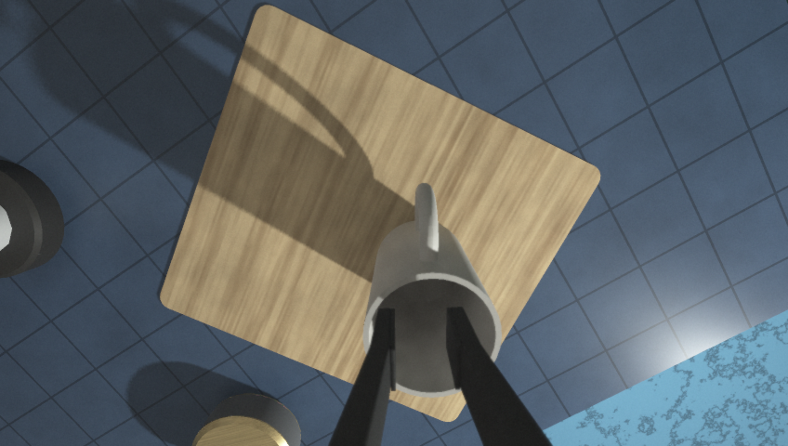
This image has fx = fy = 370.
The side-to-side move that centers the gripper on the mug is 14 millimeters right.
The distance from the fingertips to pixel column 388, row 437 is 219 millimeters.
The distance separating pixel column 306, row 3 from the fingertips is 228 millimeters.
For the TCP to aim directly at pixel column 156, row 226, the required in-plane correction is 202 millimeters left and 13 millimeters up.
